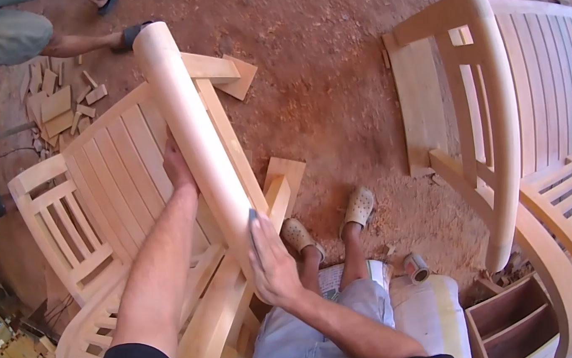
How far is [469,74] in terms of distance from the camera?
0.511 metres

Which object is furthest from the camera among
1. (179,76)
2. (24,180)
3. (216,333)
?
(24,180)

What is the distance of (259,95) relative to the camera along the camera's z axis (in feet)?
3.370

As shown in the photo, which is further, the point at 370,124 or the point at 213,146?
the point at 370,124

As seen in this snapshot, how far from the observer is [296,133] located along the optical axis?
106.3cm

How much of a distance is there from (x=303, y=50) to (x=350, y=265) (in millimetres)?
848

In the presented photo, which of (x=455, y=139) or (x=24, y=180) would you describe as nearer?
(x=24, y=180)

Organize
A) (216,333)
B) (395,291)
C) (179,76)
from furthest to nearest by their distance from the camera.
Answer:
(395,291), (216,333), (179,76)

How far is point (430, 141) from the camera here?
0.992 metres

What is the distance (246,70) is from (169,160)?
664mm

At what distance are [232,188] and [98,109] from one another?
122.5 centimetres

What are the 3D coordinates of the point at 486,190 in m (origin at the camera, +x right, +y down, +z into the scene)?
(0.616, 0.025, 0.605)

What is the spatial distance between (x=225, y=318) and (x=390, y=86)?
0.984m

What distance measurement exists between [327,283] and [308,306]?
0.772 meters

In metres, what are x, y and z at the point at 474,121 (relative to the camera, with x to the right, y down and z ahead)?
(0.529, -0.158, 0.560)

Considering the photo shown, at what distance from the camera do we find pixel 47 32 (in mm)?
422

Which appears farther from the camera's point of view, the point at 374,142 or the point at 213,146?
the point at 374,142

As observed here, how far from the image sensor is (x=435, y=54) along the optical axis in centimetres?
86.8

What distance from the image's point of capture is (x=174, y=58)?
0.371 meters

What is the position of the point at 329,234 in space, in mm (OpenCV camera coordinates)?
(216, 265, 1230)

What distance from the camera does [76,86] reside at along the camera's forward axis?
3.384 feet

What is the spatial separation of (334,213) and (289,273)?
2.604ft

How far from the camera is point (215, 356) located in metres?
0.394
